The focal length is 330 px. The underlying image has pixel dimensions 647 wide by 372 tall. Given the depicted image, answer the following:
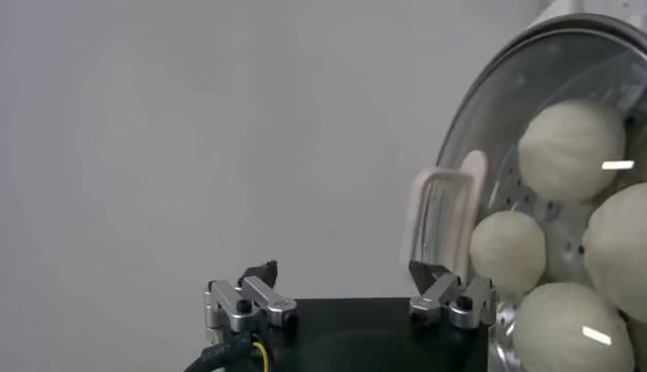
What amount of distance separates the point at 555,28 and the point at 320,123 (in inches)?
14.05

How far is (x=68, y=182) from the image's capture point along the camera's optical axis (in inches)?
20.21

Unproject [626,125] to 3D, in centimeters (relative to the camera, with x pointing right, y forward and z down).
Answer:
(20.5, 22.5, -4.3)

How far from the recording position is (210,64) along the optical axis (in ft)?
1.669

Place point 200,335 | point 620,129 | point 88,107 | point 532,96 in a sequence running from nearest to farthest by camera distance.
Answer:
point 620,129 → point 532,96 → point 88,107 → point 200,335

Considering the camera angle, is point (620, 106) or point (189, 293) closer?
point (620, 106)

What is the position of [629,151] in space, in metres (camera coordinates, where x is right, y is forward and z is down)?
(0.206, 0.224, -0.026)

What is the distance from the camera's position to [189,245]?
54.1 centimetres

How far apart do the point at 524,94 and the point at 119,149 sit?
0.545 m

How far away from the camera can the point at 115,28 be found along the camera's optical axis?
495 mm

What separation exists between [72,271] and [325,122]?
46.8 centimetres

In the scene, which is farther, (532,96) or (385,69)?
(385,69)

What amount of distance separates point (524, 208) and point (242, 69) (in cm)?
42.9

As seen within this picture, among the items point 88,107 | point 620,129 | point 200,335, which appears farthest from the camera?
point 200,335

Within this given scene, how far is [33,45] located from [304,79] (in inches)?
16.05

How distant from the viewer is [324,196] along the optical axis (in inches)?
21.68

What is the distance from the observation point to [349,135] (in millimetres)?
539

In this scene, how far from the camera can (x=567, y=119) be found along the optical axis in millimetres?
232

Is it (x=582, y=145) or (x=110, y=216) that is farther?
(x=110, y=216)

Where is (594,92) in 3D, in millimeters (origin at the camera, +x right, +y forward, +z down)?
(193, 237, -70)

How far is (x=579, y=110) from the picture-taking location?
0.230 meters

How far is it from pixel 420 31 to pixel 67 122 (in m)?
0.569

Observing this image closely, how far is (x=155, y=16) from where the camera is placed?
19.45 inches
